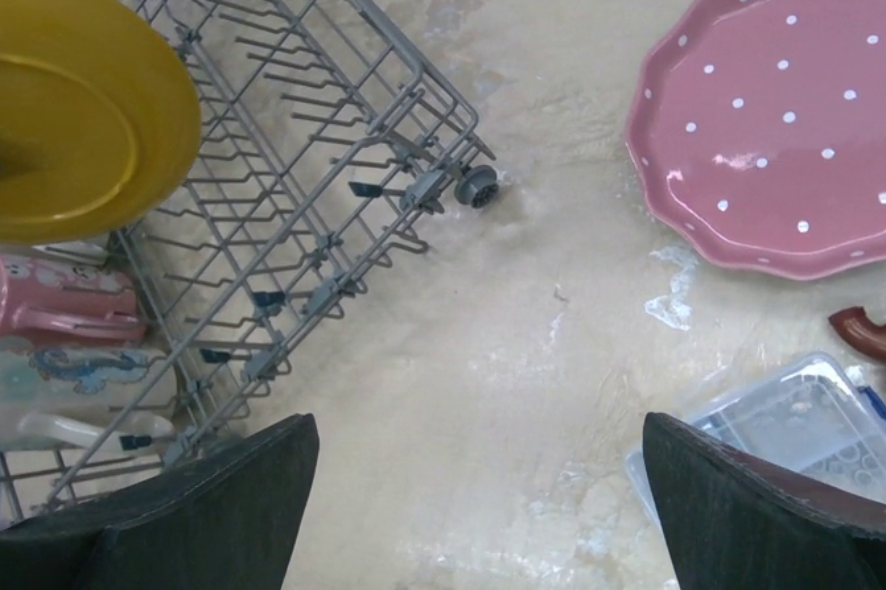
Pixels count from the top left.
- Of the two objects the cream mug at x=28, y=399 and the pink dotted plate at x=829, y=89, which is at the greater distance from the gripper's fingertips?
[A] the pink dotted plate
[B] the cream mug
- B
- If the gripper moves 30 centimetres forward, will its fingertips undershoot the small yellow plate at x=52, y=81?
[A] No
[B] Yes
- A
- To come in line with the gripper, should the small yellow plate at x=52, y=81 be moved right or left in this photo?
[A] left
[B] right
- B
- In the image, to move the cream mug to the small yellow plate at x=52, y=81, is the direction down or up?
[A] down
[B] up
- B
